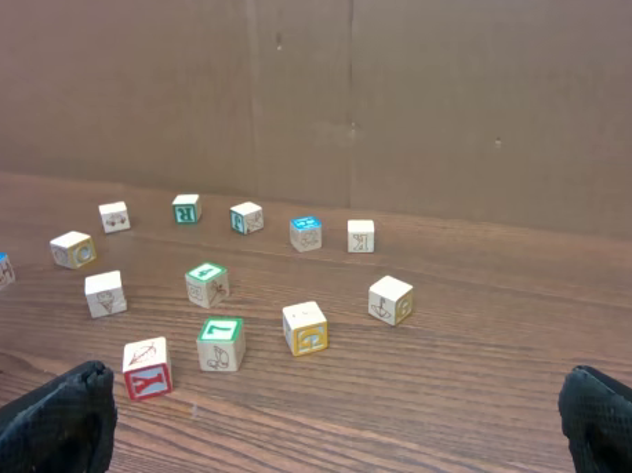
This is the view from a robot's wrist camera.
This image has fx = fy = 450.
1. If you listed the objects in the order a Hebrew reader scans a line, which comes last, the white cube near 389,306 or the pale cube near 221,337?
the pale cube
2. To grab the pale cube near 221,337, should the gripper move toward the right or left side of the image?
left
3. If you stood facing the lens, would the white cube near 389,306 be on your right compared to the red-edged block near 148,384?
no
